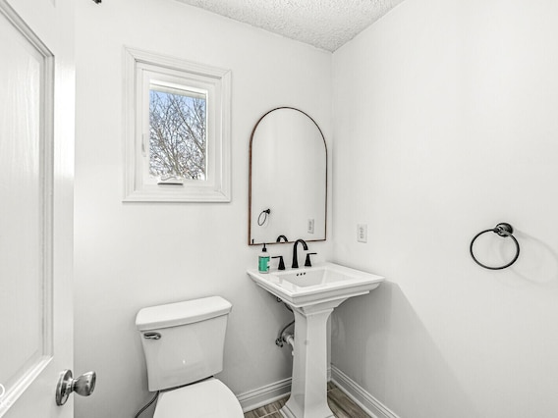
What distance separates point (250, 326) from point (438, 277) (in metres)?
1.10

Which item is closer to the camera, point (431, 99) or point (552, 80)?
point (552, 80)

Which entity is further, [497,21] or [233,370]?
[233,370]

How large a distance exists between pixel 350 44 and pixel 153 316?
80.6 inches

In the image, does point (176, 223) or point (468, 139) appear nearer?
point (468, 139)

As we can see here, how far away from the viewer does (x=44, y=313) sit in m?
0.55

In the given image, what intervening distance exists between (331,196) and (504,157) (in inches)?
42.3

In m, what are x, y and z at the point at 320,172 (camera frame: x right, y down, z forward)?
(0.29, -0.26, 2.10)

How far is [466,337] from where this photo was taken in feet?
4.49

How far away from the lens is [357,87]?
1.94 metres

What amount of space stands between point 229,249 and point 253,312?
438mm

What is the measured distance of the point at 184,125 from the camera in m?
1.66

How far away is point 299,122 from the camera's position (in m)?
2.00

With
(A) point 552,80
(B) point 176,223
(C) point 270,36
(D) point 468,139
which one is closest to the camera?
(A) point 552,80

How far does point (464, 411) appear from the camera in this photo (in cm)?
137

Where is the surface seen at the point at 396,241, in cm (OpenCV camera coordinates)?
(66, 19, 170)

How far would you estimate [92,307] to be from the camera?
55.5 inches

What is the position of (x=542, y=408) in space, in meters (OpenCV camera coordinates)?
(0.98, 0.74, 1.14)

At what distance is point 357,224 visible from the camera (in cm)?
196

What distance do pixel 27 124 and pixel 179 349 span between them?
1.22m

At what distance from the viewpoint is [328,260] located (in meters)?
2.15

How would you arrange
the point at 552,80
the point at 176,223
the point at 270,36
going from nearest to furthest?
the point at 552,80
the point at 176,223
the point at 270,36

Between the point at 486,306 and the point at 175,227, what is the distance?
1530 mm
